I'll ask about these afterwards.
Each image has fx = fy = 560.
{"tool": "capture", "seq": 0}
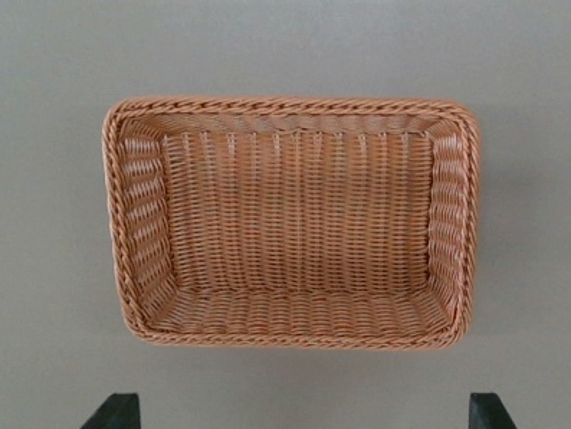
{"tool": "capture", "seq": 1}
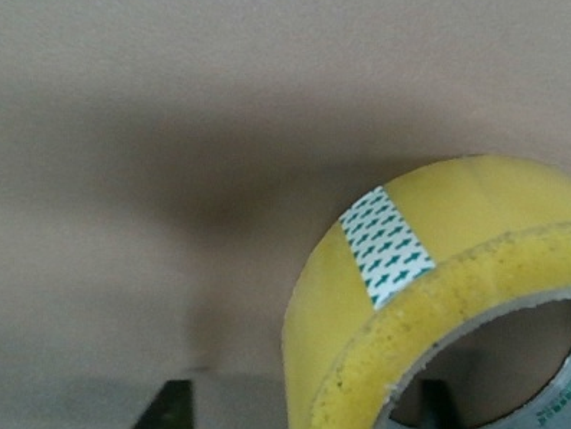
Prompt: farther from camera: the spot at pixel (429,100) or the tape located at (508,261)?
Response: The spot at pixel (429,100)

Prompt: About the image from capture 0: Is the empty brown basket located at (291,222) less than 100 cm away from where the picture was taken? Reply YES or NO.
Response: YES

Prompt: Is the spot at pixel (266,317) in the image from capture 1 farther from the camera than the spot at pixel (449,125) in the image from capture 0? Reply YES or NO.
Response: NO

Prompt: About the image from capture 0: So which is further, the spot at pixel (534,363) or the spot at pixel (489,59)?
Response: The spot at pixel (534,363)

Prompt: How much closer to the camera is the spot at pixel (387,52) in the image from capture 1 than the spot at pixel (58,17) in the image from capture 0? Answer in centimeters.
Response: 42.3 cm

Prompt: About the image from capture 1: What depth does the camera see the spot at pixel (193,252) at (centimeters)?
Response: 14.7 cm

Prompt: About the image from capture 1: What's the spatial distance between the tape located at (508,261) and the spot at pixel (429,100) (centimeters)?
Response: 4.9 cm

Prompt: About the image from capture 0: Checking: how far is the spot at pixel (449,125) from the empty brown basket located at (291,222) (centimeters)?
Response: 18.9 cm

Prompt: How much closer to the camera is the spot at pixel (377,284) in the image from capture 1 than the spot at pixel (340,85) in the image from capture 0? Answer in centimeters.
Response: 42.4 cm

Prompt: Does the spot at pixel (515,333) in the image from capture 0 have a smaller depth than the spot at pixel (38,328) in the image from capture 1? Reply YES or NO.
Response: NO

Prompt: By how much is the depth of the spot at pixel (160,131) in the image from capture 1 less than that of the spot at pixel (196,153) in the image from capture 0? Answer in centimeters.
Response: 43.7 cm

